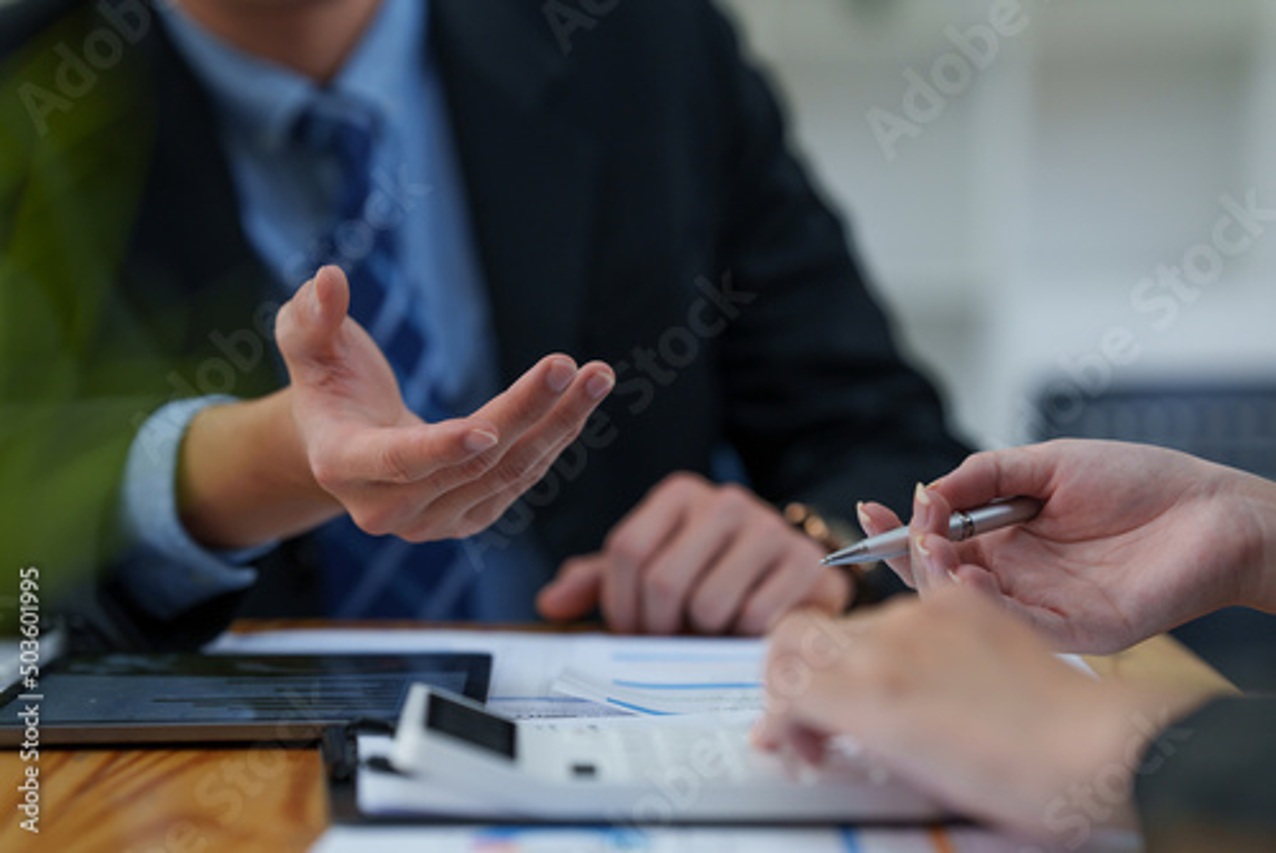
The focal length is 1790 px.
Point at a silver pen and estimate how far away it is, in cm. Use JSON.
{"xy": [955, 532], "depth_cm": 75.2}
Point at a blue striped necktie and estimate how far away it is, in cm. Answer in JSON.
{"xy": [404, 351], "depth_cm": 120.9}
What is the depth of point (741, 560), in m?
0.988
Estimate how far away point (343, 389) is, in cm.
82.7
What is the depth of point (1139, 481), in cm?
76.5
